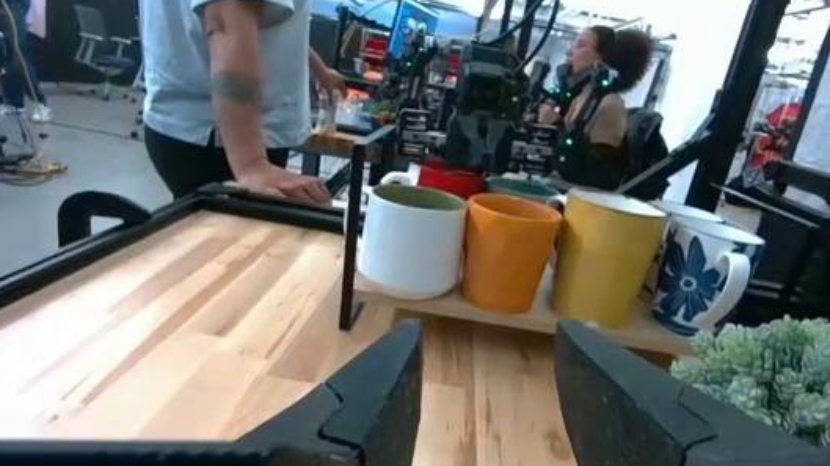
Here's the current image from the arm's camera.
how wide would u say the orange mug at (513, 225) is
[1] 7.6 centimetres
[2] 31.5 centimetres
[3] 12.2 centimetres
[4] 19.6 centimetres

1

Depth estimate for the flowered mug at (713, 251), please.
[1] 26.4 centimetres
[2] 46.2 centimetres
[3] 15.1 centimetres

2

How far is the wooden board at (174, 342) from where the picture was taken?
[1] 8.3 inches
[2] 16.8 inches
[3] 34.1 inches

2

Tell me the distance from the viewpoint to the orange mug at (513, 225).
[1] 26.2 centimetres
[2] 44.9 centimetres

2

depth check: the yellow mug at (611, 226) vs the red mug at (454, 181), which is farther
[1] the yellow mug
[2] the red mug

2

